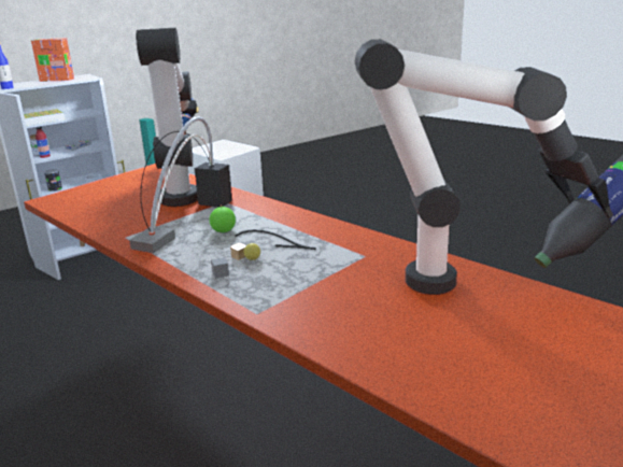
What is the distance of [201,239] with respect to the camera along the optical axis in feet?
4.928

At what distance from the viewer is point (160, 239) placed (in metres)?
1.450

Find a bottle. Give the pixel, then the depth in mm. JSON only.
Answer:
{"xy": [590, 213], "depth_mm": 1145}

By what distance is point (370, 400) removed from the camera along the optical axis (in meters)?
0.939

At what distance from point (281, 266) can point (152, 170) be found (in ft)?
3.220

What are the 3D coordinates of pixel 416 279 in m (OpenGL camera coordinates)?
(0.226, -0.098, -1.201)

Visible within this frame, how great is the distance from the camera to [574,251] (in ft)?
3.794

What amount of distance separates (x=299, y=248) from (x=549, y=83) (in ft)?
2.327

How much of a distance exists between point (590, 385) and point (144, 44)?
4.410 ft

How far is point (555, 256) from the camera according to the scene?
116.6 centimetres

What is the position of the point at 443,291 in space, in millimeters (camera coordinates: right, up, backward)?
(282, -122, -1197)

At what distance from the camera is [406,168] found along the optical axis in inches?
44.17

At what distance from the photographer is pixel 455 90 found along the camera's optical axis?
3.341 ft

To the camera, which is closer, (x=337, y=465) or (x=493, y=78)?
(x=493, y=78)

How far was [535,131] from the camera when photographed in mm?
1051

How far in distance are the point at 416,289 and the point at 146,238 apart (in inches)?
28.15

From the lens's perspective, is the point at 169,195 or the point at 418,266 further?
the point at 169,195
